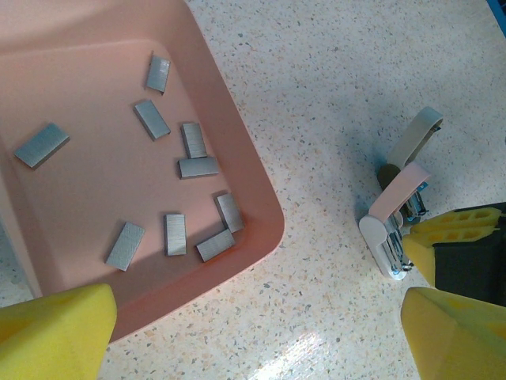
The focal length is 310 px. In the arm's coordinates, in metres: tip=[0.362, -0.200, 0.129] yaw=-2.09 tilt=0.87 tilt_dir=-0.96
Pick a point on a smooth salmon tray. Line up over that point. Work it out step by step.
Smooth salmon tray: at (79, 79)
Where the gripper would land: (191, 294)
Gap right in the image ≈ -0.073 m
Gap up in the image ≈ 0.128 m
Image right, in the arm's axes = (cos(yaw), sin(yaw)) = (cos(-2.09), sin(-2.09)) = (-0.496, -0.868)
Image up, in the arm's axes = (-sin(yaw), cos(yaw)) = (0.868, -0.496)
Move = gap right · image right + gap up · image up = -0.073 · (-0.496, -0.868) + 0.128 · (0.868, -0.496) = (0.147, 0.000) m
New position = tip + move = (0.362, -0.200) + (0.147, 0.000) = (0.509, -0.200) m
Length of the move = √(0.147² + 0.000²) = 0.147 m
Already lined up (within 0.02 m)? 0.147 ≥ 0.02, so no
